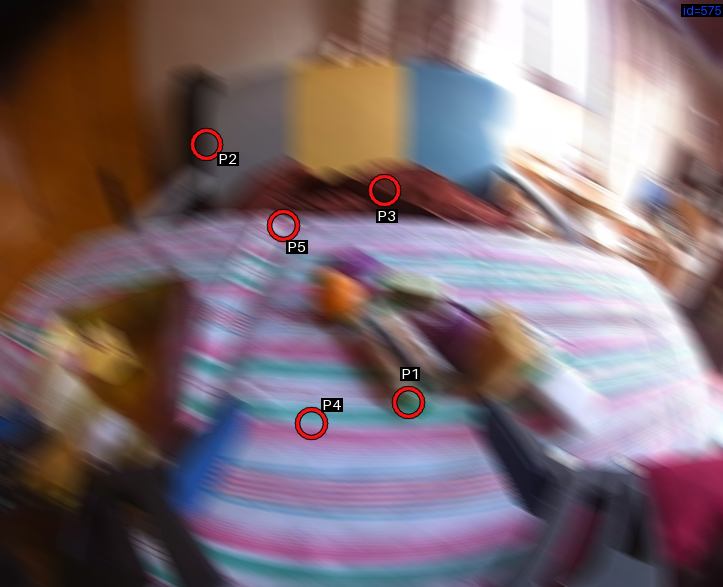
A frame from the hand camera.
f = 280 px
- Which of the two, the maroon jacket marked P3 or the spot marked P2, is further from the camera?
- The spot marked P2.
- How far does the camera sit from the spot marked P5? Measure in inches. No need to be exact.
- 18 in.
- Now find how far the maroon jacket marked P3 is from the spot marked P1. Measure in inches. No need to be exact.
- 18 in.
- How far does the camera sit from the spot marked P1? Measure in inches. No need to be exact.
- 9 in.
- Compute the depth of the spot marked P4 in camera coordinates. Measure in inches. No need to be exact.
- 8 in.
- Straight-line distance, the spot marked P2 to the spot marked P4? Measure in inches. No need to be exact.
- 43 in.
